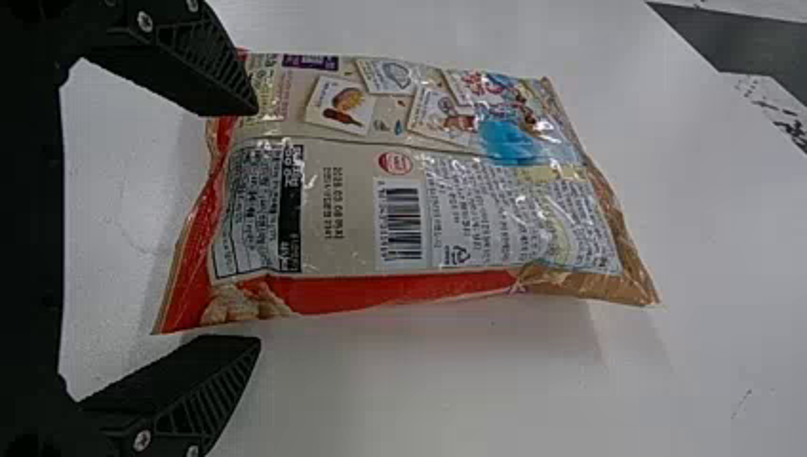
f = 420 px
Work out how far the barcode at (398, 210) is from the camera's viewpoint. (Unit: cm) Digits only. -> 17.4
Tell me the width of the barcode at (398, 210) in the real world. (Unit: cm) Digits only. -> 1.9
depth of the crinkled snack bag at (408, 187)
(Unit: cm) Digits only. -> 18.0
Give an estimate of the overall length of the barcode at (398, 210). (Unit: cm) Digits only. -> 3.8
